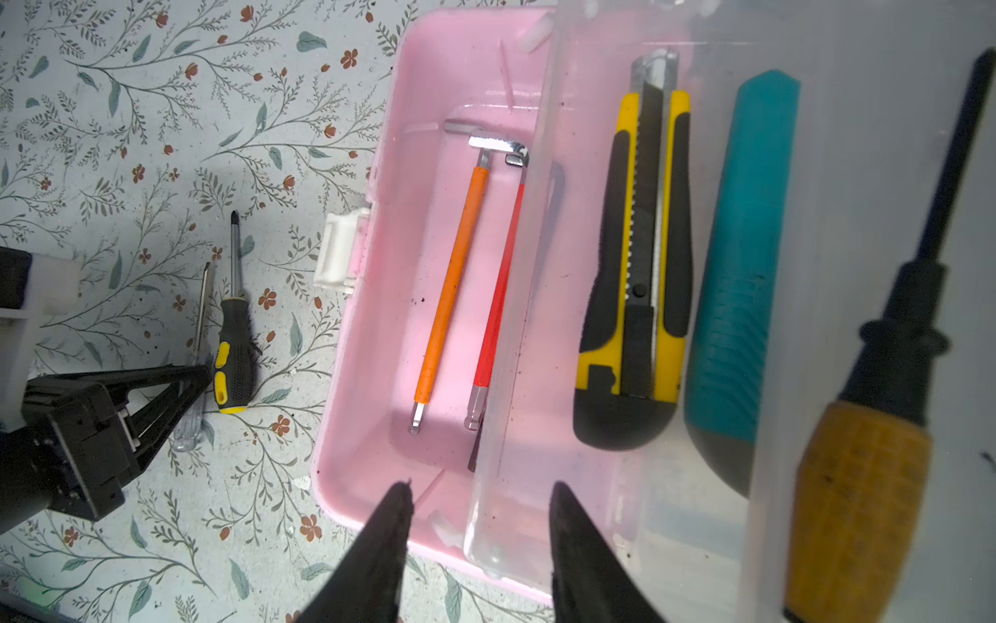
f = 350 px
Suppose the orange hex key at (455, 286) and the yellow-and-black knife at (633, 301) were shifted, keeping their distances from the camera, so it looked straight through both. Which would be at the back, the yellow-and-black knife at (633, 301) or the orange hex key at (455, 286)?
the orange hex key

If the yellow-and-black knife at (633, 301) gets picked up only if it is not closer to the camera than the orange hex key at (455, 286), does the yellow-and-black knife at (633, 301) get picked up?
no

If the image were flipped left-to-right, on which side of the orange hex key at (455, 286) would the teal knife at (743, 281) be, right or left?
left

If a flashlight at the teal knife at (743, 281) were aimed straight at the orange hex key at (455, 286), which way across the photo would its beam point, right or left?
left

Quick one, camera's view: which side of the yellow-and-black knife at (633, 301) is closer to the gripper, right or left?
left

